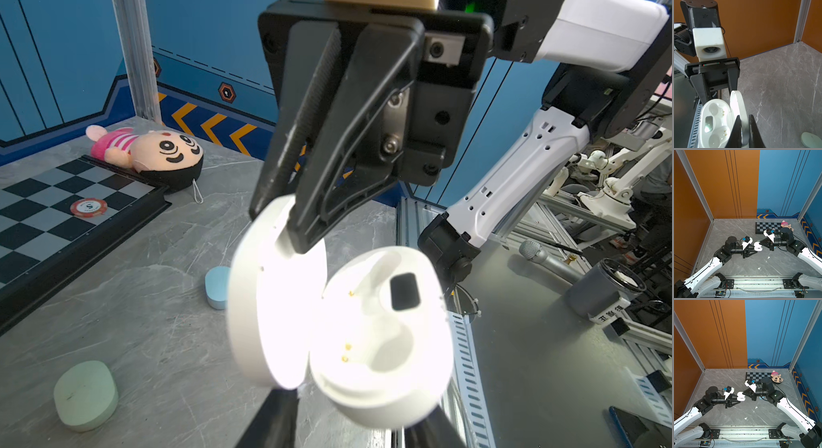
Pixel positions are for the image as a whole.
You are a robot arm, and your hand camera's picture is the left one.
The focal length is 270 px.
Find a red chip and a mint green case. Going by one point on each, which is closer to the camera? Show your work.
Red chip: at (88, 207), depth ≈ 39.5 cm
Mint green case: at (85, 396), depth ≈ 25.6 cm
Comparison: 25.6 < 39.5
Closer to the camera: mint green case
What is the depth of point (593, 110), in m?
0.32
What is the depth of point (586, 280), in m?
0.58
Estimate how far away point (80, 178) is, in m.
0.43
